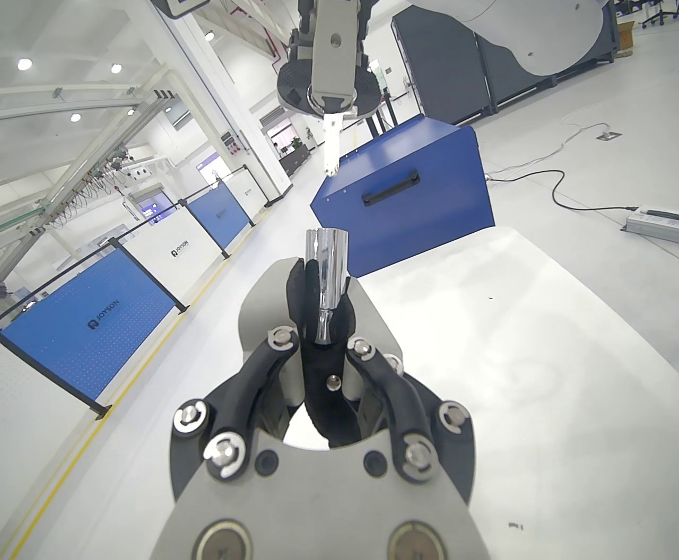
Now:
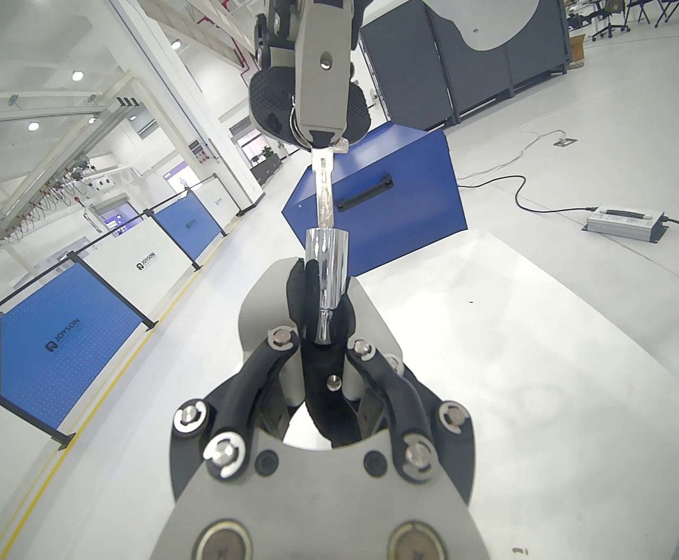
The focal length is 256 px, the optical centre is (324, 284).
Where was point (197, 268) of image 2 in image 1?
[226, 257]
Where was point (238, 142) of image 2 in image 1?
[268, 133]
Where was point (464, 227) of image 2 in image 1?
[492, 223]
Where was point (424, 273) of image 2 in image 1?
[446, 269]
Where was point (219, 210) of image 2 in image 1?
[248, 201]
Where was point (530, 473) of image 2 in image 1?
[531, 459]
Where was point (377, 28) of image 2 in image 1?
[411, 16]
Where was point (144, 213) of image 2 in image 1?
[178, 203]
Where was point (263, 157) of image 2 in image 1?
[292, 148]
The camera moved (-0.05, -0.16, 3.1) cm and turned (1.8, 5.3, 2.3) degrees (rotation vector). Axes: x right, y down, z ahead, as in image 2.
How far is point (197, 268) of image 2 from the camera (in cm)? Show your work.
In image 1: (226, 257)
Lens distortion: small
Without the rotation = (226, 257) rotated by (-1.8, -5.3, -2.3) degrees = (197, 269)
Parallax in y = 269 - 268 = 1 px, too small to triangulate
Depth ≈ 437.5 cm
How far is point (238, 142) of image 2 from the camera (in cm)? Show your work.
In image 1: (268, 133)
Lens distortion: small
Without the rotation = (268, 133) rotated by (-1.8, -5.3, -2.3) degrees = (238, 143)
Parallax in y = 143 - 142 = 1 px, too small to triangulate
Depth ≈ 700.5 cm
